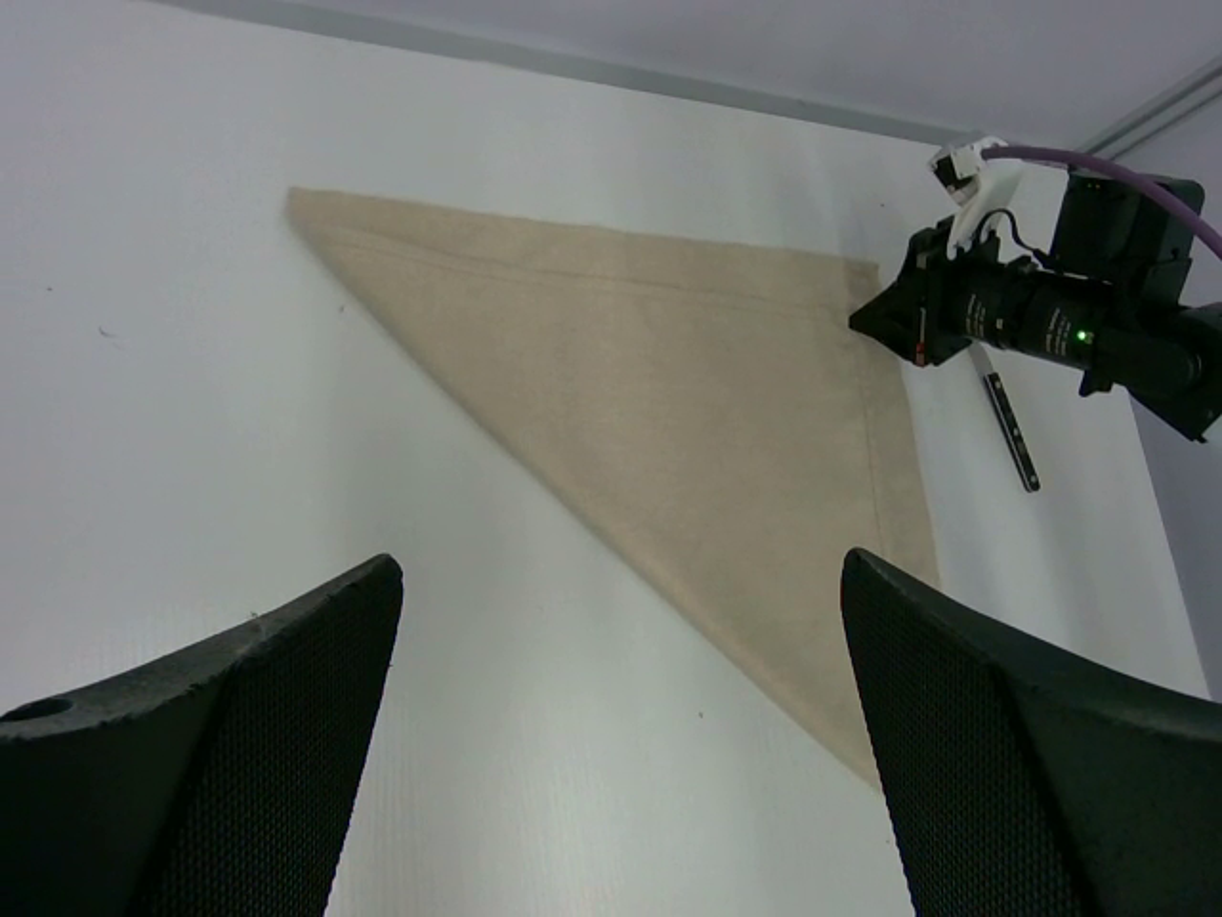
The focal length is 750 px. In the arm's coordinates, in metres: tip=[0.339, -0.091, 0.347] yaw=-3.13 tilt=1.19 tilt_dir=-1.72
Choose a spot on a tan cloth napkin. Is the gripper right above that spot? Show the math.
Tan cloth napkin: pixel (684, 386)
Going straight down, the gripper lands at: (407, 639)
Error right in the picture: about 0.190 m
Error up in the picture: about 0.190 m
Picture right, in the arm's axes = (cos(yaw), sin(yaw)) = (cos(-3.13), sin(-3.13)) = (-1.000, -0.012)
Picture up, in the arm's axes = (-sin(yaw), cos(yaw)) = (0.012, -1.000)
Move = error right * picture right + error up * picture up = 0.190 * (-1.000, -0.012) + 0.190 * (0.012, -1.000) = (-0.188, -0.192) m
Target = tip + move = (0.339, -0.091) + (-0.188, -0.192) = (0.151, -0.283) m
Distance to move = sqrt((-0.188)^2 + (-0.192)^2) = 0.269 m
Lined up (within 0.02 m)? 0.269 >= 0.02, so no
